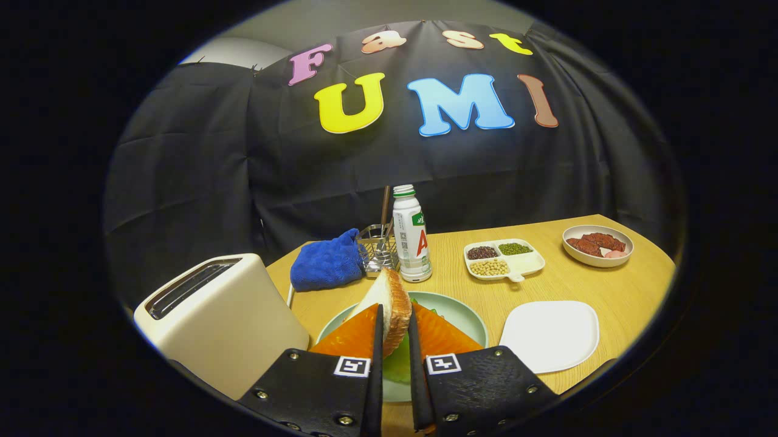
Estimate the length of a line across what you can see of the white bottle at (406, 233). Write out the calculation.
True size: about 5.5 cm
Edge pixels: (395, 235), (426, 231)
Size in the image = sqrt((426 - 395)^2 + (235 - 231)^2) = 31 px
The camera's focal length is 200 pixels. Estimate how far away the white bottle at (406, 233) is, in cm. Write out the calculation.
Distance from the camera = focal length * true size / size in the image = 200 * 5.5 / 31 = 35.5 cm
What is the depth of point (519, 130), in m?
0.544
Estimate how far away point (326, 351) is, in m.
0.075
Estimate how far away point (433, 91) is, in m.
0.561
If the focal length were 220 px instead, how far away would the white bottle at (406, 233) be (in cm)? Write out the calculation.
Distance from the camera = focal length * true size / size in the image = 220 * 5.5 / 31 = 39.0 cm
